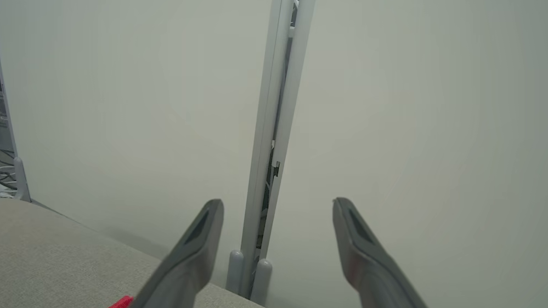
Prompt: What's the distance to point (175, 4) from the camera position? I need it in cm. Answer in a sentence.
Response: The estimated depth of point (175, 4) from the camera is 59.0 centimeters.

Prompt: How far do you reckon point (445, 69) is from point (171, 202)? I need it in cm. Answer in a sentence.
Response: The actual distance between point (445, 69) and point (171, 202) is close to 65.4 centimeters.

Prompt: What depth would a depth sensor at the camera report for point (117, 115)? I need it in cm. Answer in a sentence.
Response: Point (117, 115) sits 71.6 centimeters from the camera.

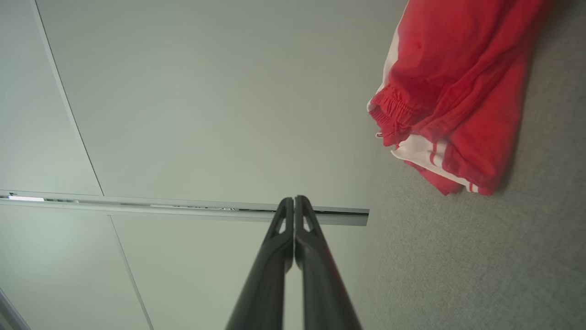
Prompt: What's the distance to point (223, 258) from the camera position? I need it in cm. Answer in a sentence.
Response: The estimated depth of point (223, 258) from the camera is 86.2 centimeters.

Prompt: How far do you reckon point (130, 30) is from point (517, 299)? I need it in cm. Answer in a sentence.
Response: The actual distance between point (130, 30) and point (517, 299) is close to 87.2 centimeters.

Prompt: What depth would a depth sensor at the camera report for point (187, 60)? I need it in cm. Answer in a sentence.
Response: Point (187, 60) sits 60.3 centimeters from the camera.

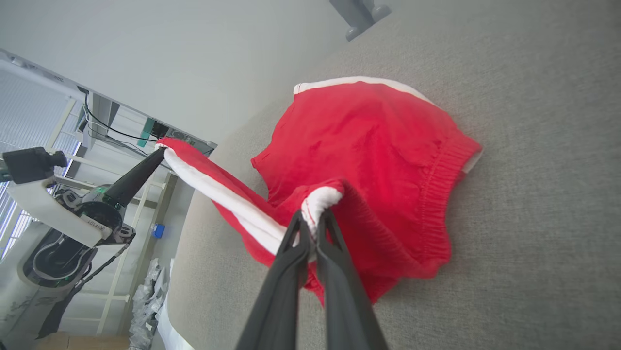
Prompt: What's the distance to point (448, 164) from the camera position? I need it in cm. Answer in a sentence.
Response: The estimated depth of point (448, 164) from the camera is 16.5 centimeters.

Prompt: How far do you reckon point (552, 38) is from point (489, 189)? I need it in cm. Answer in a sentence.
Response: The actual distance between point (552, 38) and point (489, 189) is close to 12.2 centimeters.

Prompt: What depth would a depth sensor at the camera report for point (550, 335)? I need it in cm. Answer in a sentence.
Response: Point (550, 335) sits 11.0 centimeters from the camera.

